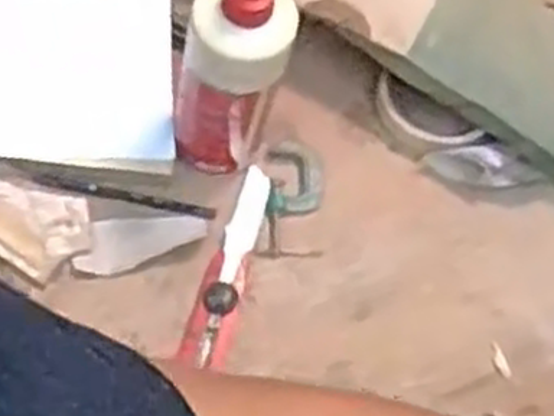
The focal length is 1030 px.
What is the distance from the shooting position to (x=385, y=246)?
0.793m

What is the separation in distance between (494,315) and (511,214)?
3.09 inches

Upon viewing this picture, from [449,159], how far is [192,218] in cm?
19.7

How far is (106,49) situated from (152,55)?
4.0 cm

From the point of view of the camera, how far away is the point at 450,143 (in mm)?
806

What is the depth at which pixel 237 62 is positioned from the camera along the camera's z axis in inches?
25.11

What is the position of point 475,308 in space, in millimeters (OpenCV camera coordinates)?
(136, 69, 787)

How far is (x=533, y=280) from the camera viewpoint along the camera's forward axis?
0.799 metres

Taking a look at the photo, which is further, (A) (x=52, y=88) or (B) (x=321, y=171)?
(A) (x=52, y=88)

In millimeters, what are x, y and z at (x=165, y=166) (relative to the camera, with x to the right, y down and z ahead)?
(-83, -30, 766)

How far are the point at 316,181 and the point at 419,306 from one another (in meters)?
0.115

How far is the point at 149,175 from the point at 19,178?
98 millimetres

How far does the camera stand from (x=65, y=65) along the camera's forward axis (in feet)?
2.854

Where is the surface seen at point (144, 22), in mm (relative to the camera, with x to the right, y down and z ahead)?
(-107, -152, 841)

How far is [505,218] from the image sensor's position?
81.3 centimetres

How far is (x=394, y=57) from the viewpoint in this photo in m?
0.775

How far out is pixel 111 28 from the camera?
84.3 centimetres

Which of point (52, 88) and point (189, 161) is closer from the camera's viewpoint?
point (189, 161)

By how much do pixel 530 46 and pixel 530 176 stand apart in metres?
0.099

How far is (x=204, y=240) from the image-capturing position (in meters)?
0.759
